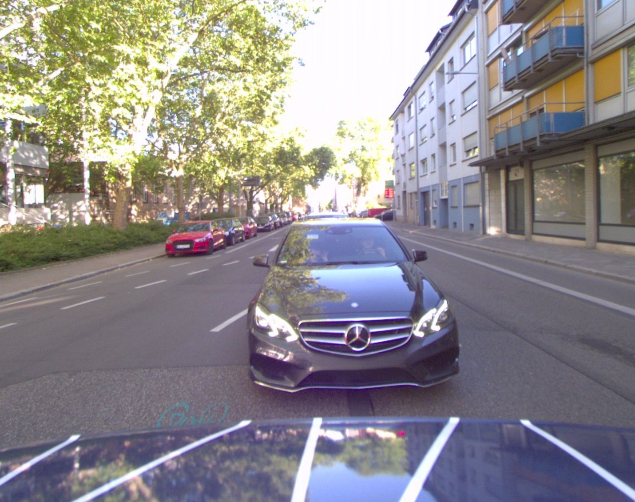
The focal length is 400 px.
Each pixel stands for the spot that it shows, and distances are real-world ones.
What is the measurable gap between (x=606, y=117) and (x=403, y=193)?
104ft

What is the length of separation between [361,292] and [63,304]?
7354mm

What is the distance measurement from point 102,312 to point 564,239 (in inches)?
587

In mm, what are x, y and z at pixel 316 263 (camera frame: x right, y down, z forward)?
(-12, 150, 5269)

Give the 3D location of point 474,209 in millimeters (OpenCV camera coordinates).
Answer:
(8971, -2385, 22985)

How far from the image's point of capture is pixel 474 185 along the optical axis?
23.1m

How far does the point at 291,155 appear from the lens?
36.0 m

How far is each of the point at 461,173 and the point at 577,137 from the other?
42.9 feet

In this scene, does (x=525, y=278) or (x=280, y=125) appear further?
(x=280, y=125)

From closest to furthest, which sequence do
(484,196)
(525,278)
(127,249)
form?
(525,278)
(127,249)
(484,196)

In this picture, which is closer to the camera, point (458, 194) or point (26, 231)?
point (26, 231)

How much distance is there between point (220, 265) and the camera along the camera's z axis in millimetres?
13532

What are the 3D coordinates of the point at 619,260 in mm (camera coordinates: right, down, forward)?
(8388, 246, 11282)

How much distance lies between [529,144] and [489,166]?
258 inches

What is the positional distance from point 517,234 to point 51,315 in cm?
1758

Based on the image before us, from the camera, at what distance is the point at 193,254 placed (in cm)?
1586

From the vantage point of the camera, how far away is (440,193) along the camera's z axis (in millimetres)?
29744

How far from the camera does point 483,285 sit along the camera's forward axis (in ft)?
30.0

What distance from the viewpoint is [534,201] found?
1655 cm

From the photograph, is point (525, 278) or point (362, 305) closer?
point (362, 305)

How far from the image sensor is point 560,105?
12705mm

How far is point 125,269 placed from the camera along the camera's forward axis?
13750 millimetres

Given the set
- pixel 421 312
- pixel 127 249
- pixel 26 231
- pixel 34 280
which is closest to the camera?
pixel 421 312
